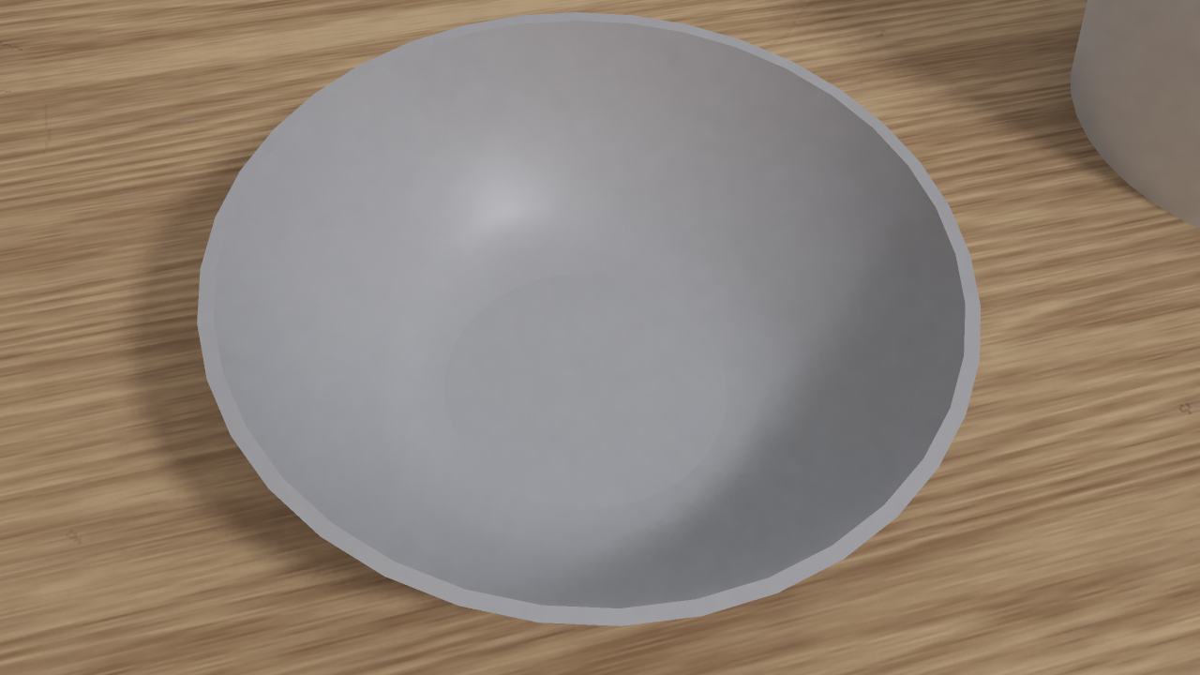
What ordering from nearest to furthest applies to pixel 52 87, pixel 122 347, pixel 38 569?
pixel 38 569, pixel 122 347, pixel 52 87

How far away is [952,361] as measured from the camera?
23.2 centimetres

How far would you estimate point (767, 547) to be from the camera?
22.9cm

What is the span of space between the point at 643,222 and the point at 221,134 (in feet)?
0.382

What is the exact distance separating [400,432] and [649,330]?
63mm

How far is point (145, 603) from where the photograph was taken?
0.242 meters

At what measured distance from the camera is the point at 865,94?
1.117ft

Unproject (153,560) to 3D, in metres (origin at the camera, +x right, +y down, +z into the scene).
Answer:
(-0.091, 0.046, 0.248)

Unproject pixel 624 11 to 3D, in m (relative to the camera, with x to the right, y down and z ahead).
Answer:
(0.007, -0.096, 0.357)

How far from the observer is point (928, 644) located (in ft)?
0.800

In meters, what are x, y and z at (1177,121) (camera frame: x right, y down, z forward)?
(0.142, -0.053, 0.297)

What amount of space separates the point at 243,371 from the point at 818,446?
117 millimetres

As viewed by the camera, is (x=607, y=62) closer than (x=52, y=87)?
Yes

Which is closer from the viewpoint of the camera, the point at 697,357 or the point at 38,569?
the point at 38,569

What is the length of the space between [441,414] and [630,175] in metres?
0.076

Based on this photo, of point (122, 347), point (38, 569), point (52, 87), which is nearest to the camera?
point (38, 569)

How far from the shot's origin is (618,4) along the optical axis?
14.15 inches

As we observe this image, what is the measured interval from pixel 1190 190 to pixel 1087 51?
4.7cm

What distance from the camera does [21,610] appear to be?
240 millimetres

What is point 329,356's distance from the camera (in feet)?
0.847

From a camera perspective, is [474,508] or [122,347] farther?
[122,347]

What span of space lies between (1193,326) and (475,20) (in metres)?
0.210

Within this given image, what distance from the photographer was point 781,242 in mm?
283
